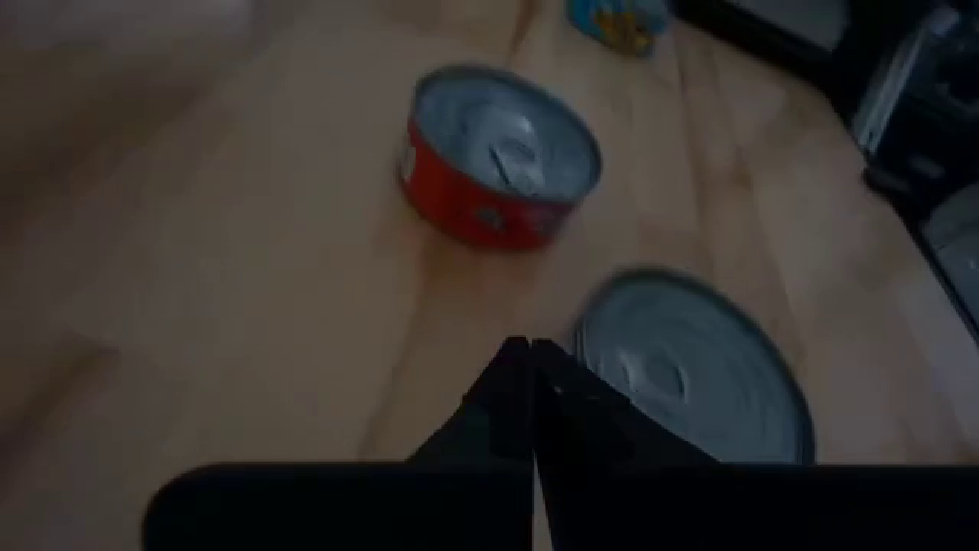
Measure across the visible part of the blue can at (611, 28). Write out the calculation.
Physical size ≈ 7.0 cm
Endpoints: (578, 28), (666, 28)
Size in the image = 666 − 578 = 88 px
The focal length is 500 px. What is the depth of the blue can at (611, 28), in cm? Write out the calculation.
Distance from the camera = focal length × physical size / size in the image = 500 × 7.0 / 88 = 39.8 cm
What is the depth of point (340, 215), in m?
0.190
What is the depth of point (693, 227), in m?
0.272
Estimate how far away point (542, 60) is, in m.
0.334
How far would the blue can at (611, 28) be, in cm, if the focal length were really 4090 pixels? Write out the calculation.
Distance from the camera = focal length × physical size / size in the image = 4090 × 7.0 / 88 = 325.3 cm
